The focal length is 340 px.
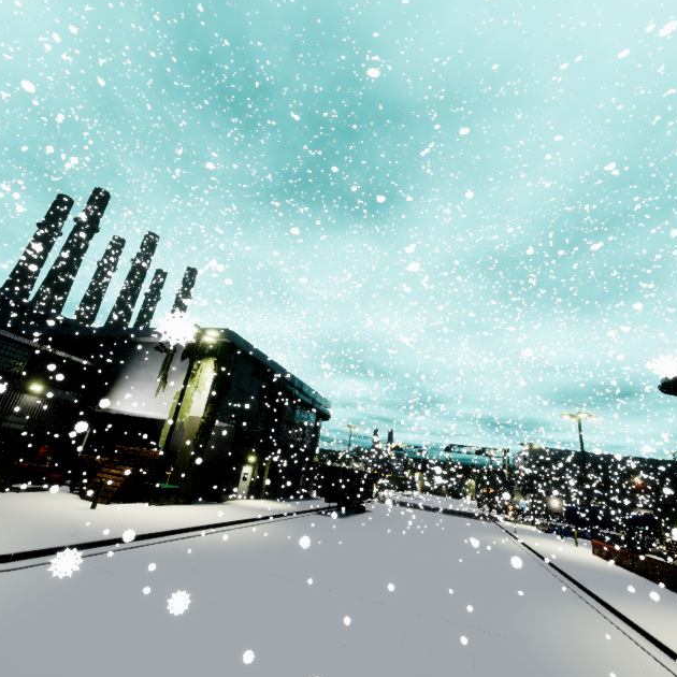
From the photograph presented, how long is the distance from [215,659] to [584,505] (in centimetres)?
6311

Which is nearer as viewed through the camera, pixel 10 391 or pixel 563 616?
pixel 563 616

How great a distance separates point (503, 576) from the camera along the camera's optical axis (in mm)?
14862

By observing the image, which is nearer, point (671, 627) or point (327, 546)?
point (671, 627)

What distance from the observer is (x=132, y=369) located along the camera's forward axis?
24.8m

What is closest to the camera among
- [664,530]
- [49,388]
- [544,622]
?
[544,622]

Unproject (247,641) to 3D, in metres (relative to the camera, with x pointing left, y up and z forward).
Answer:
(1.72, -5.72, 6.46)

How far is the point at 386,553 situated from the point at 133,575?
11.0 m

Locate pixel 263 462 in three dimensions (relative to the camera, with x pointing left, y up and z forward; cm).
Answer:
(628, -1047, 2876)

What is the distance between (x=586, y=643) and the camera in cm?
880

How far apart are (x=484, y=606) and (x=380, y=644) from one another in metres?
5.25

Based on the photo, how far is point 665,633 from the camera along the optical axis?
9.61 meters

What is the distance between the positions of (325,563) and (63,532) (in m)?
8.65

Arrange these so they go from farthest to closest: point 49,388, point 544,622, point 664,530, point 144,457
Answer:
point 664,530
point 49,388
point 144,457
point 544,622

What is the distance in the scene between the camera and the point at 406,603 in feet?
32.1

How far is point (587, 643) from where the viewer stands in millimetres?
8818

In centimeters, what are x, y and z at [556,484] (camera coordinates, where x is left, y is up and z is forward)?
(-4887, -3292, 7742)

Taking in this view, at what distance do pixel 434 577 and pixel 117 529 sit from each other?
11704mm

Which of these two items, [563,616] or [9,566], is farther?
[563,616]

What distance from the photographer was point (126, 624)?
639 centimetres

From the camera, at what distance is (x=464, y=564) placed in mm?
16091

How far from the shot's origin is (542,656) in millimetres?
7684

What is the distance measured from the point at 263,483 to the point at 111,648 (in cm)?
2408
